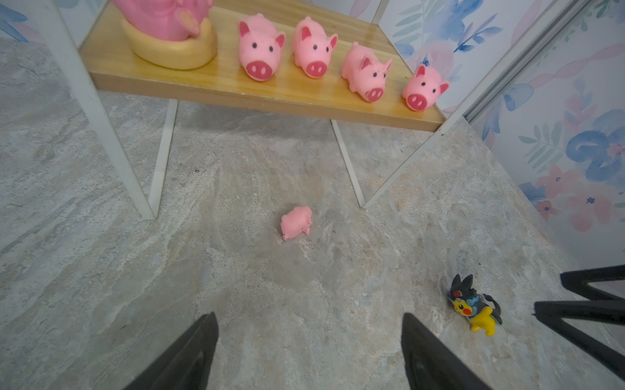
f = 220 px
what sideways move puts the gripper in line with the black-and-yellow creature at (475, 305) (mm)? A rough figure will do.
right 207
What's the camera depth reading for the black-and-yellow creature at (475, 305) (mm)? A rough figure will do. Number only.
268
